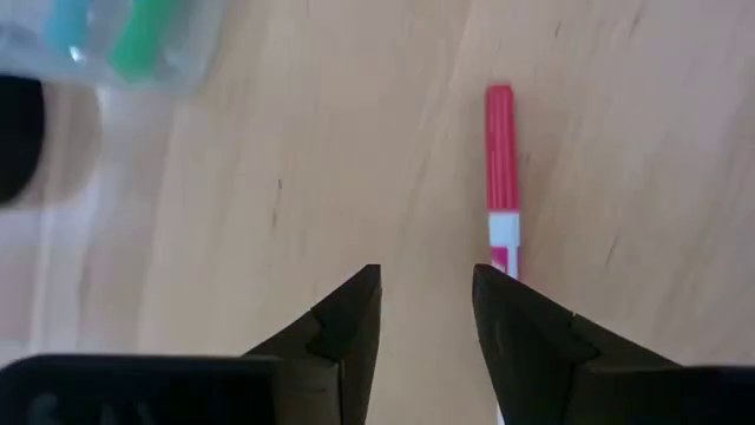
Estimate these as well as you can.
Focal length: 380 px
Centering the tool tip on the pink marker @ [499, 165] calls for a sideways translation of 3 cm right.
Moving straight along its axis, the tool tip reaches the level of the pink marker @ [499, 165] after 4 cm.
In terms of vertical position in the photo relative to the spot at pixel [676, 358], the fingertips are further up.
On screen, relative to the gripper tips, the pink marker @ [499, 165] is higher.
